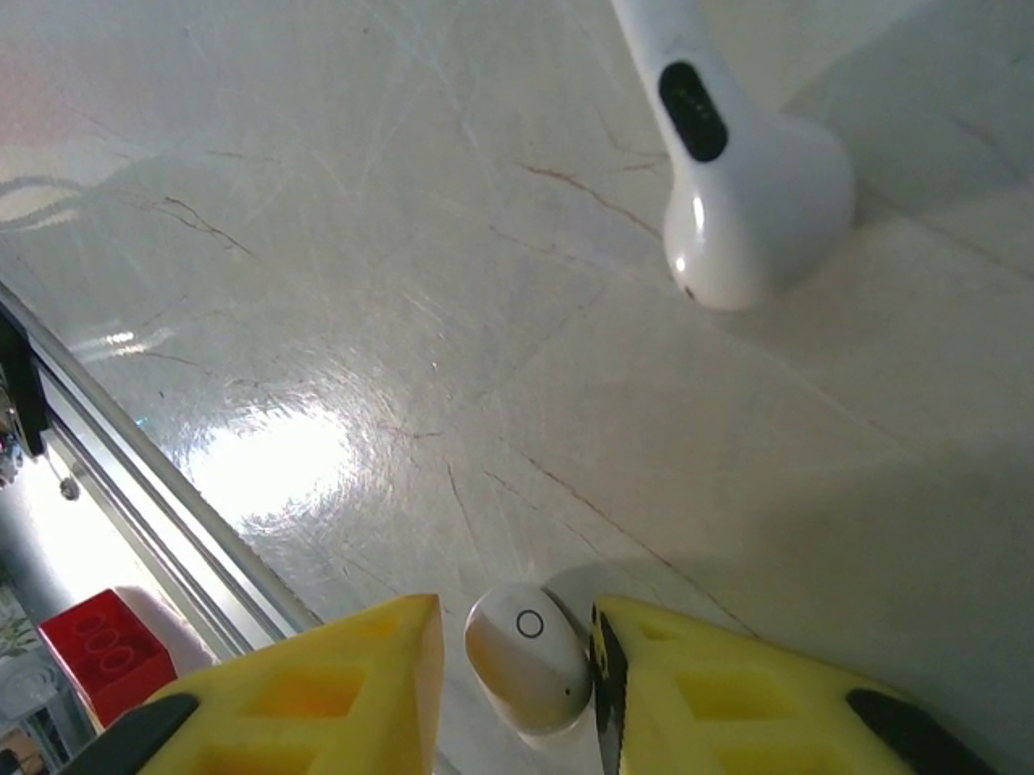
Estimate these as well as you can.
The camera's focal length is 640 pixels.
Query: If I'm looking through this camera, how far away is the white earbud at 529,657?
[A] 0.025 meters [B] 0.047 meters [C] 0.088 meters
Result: C
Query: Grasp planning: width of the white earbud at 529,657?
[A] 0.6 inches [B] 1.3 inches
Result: A
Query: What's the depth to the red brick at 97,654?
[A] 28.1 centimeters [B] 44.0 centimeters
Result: A
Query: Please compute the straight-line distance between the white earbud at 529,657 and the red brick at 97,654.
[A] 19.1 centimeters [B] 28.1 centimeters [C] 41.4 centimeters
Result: B
